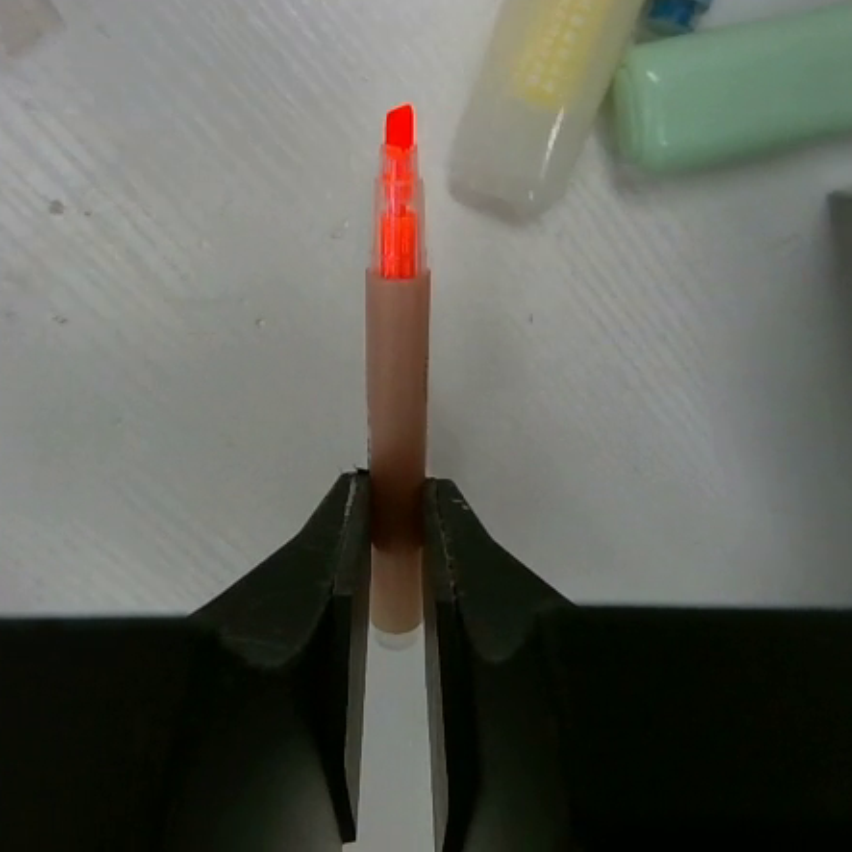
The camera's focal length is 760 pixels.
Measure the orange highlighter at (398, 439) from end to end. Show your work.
Real size ≈ 9.6 cm
Opposite edges: (398, 106), (398, 637)
Size in pixels = 637 − 106 = 531 px
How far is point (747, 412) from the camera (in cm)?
17.0
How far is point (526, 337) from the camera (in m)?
0.17
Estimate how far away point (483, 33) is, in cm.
14.6
